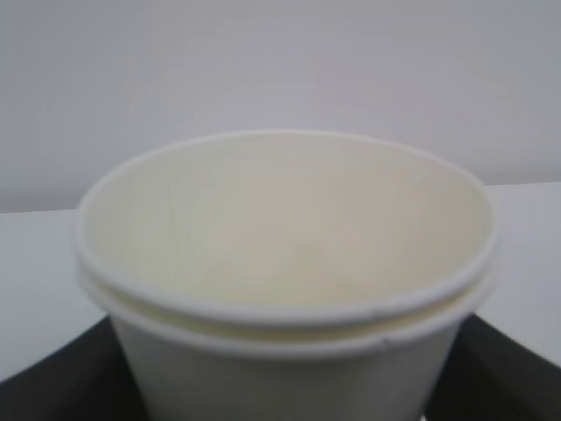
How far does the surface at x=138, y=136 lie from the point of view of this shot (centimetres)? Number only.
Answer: 26.0
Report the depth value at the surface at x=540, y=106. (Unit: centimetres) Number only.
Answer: 28.5
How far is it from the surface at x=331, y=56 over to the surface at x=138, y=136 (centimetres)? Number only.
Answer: 12.3
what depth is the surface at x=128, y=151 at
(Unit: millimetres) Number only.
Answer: 264
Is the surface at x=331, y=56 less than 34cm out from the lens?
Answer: Yes
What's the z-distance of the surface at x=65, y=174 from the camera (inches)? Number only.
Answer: 10.5
